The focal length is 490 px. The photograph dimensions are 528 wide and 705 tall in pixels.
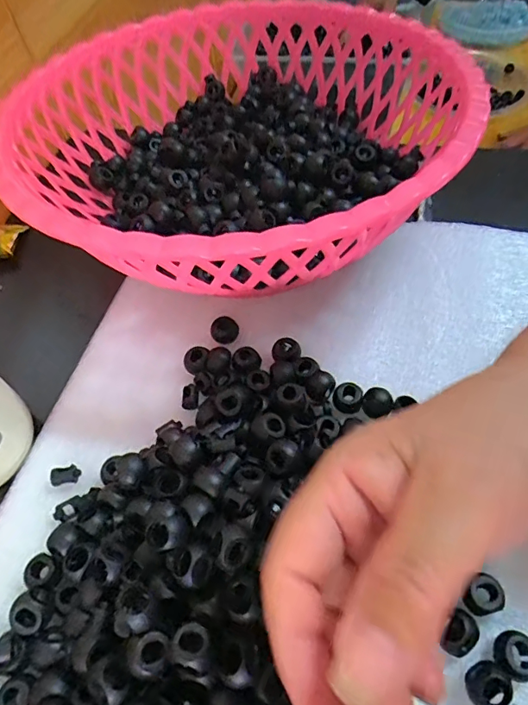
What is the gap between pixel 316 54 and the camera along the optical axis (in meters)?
0.398

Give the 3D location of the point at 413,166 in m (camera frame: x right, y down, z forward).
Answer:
(0.104, -0.130, 0.330)

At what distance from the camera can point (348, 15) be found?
1.271 feet

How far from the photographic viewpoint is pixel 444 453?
0.147 metres

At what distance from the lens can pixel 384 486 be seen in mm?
155

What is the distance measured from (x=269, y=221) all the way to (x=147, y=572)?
201 millimetres

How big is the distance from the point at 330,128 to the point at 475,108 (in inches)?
4.74

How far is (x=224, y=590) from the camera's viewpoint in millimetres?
215

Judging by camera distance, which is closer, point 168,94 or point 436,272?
point 436,272

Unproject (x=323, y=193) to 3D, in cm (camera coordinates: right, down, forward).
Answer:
(3.8, -10.3, 31.1)

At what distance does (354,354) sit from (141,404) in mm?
134

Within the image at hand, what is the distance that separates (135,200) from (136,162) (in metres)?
0.035

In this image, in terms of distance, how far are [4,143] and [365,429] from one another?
10.78 inches

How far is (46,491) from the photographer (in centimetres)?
27.6

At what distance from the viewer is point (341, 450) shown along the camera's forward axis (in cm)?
16.7

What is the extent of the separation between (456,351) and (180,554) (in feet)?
0.646

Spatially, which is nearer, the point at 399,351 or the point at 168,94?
the point at 399,351

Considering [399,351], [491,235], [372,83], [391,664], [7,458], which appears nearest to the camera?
[391,664]

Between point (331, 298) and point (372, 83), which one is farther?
point (372, 83)

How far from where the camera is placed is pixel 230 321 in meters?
0.318

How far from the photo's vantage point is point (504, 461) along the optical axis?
0.144 meters

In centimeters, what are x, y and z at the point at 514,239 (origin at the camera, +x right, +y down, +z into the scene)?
(17.8, -8.0, 33.9)

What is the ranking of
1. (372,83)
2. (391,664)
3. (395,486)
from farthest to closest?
(372,83) > (395,486) > (391,664)
